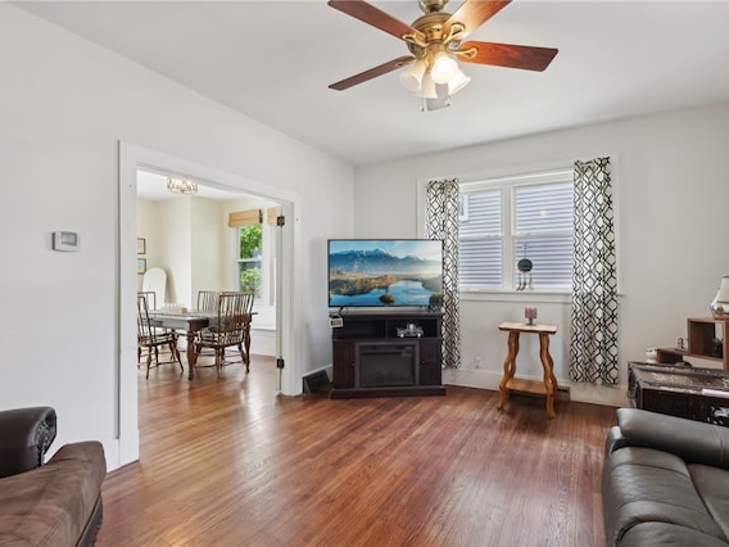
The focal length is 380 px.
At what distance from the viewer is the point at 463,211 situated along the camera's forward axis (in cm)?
429

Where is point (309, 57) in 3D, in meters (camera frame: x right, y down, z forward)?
(-0.35, -1.38, 2.43)

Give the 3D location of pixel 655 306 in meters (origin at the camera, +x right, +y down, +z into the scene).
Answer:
(2.57, 0.29, 3.35)

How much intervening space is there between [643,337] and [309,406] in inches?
122

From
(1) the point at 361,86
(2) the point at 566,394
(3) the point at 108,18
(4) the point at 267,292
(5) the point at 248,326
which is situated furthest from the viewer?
(4) the point at 267,292

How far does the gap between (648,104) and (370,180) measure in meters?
2.84

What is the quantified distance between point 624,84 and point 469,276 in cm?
218

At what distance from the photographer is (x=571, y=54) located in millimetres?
2402

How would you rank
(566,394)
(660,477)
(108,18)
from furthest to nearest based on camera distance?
(566,394) → (108,18) → (660,477)

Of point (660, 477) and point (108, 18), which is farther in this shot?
point (108, 18)

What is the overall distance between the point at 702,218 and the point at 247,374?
494 cm

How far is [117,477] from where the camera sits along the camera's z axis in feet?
7.49

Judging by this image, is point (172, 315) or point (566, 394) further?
point (172, 315)

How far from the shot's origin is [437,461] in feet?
8.11

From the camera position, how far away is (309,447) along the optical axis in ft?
8.78

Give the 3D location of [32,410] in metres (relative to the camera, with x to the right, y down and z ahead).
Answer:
(-1.34, 0.55, 1.54)

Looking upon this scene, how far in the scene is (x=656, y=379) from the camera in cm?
225

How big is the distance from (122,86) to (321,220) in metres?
2.26

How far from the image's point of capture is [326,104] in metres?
3.11

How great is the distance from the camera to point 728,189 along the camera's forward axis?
3.09 meters

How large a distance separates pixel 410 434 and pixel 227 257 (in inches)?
195

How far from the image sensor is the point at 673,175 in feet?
10.8
